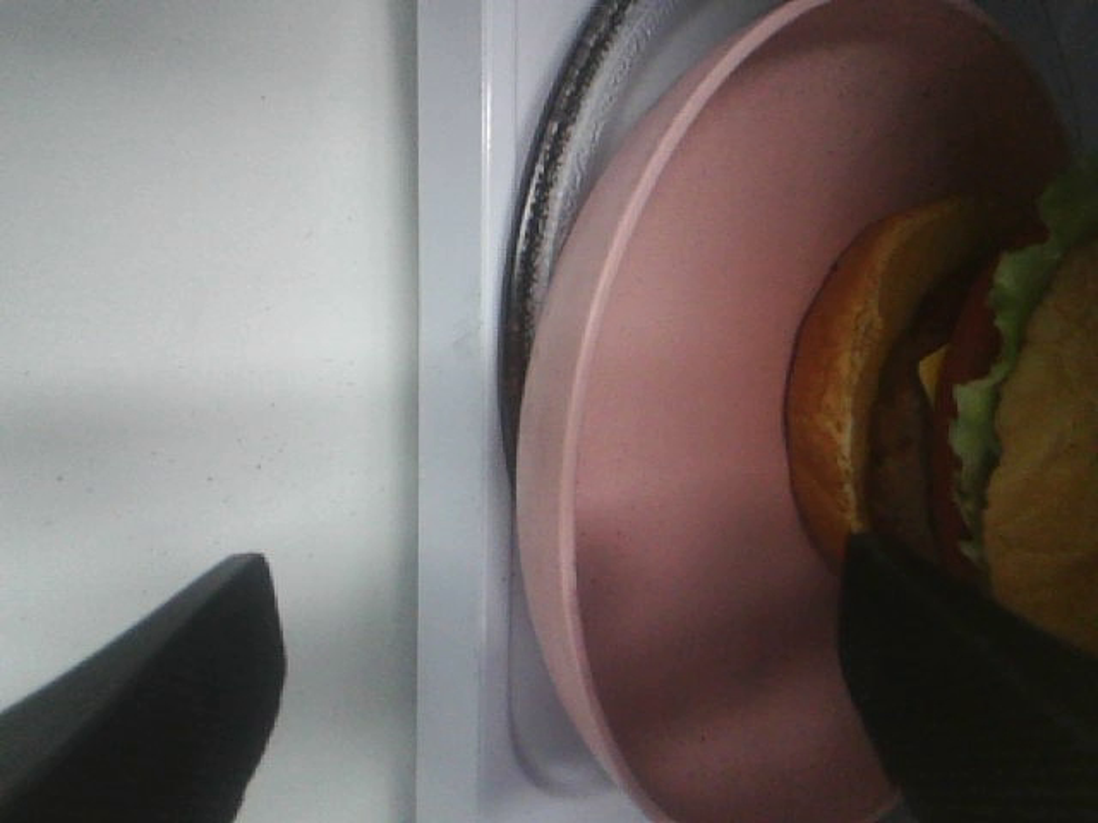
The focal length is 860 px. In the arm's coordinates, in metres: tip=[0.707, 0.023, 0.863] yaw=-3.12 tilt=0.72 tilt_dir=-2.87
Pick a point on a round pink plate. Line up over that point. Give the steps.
Round pink plate: pixel (687, 429)
Spot straight below the gripper: (259, 451)
Offset right in the picture ~ 0.083 m
Offset up in the picture ~ 0.002 m
Picture right, in the arm's axes = (cos(yaw), sin(yaw)) = (cos(-3.12), sin(-3.12)) = (-1.000, -0.022)
Picture up, in the arm's axes = (-sin(yaw), cos(yaw)) = (0.022, -1.000)
Move = offset right * picture right + offset up * picture up = 0.083 * (-1.000, -0.022) + 0.002 * (0.022, -1.000) = (-0.083, -0.004) m
New position = tip + move = (0.707, 0.023) + (-0.083, -0.004) = (0.624, 0.019) m
Distance to move = sqrt((-0.083)**2 + (-0.004)**2) = 0.083 m
Lined up before the move (within 0.02 m)? 0.083 >= 0.02, so no
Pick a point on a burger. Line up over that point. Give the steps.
Burger: pixel (978, 429)
Spot straight below the gripper: (259, 451)
Offset right in the picture ~ 0.105 m
Offset up in the picture ~ 0.011 m
Picture right, in the arm's axes = (cos(yaw), sin(yaw)) = (cos(-3.12), sin(-3.12)) = (-1.000, -0.022)
Picture up, in the arm's axes = (-sin(yaw), cos(yaw)) = (0.022, -1.000)
Move = offset right * picture right + offset up * picture up = 0.105 * (-1.000, -0.022) + 0.011 * (0.022, -1.000) = (-0.105, -0.013) m
New position = tip + move = (0.707, 0.023) + (-0.105, -0.013) = (0.602, 0.010) m
Distance to move = sqrt((-0.105)**2 + (-0.013)**2) = 0.106 m
Lined up before the move (within 0.02 m)? 0.106 >= 0.02, so no
